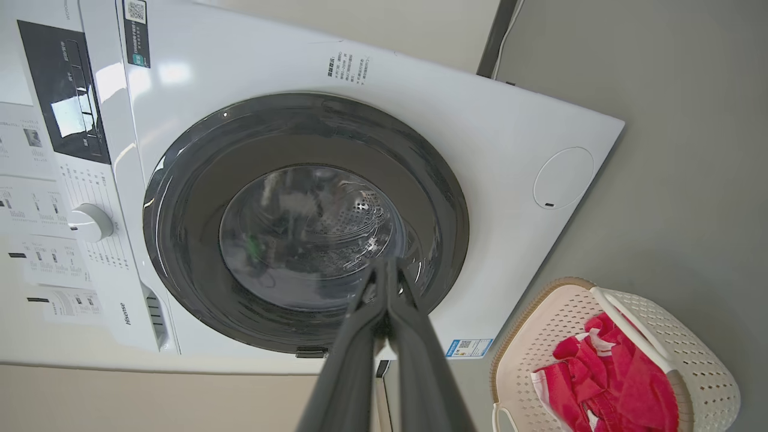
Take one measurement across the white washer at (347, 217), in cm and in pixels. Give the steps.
Real size ≈ 80.7 cm
Endpoints: (54, 149), (540, 263)
Size in the image = √((540 - 54)² + (263 - 149)²) = 499 px
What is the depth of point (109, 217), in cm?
44.4
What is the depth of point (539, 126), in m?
0.45
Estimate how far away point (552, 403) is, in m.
0.52
